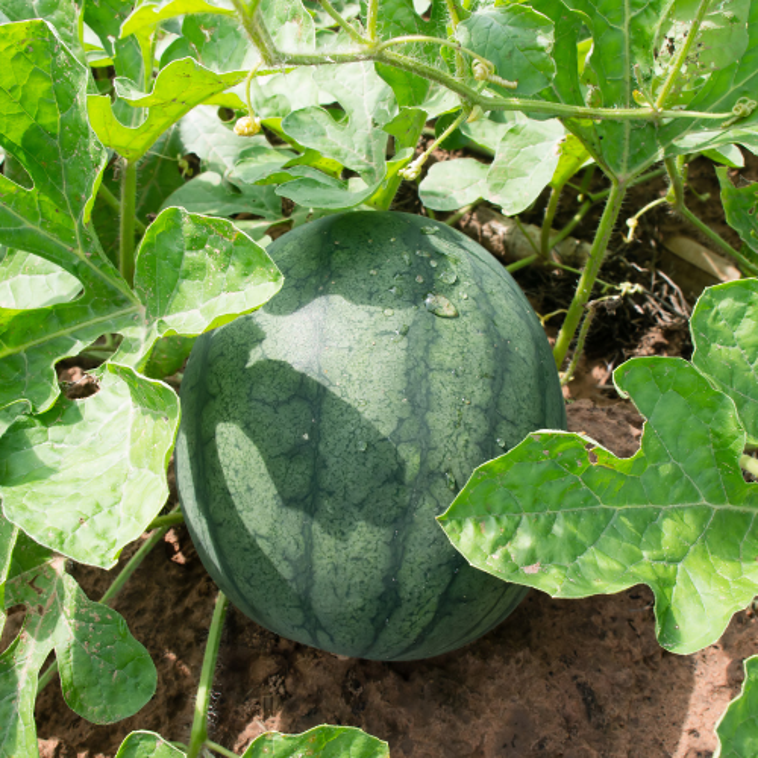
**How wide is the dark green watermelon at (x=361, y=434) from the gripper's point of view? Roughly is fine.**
approximately 225 mm

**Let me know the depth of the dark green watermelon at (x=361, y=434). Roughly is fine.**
approximately 550 mm

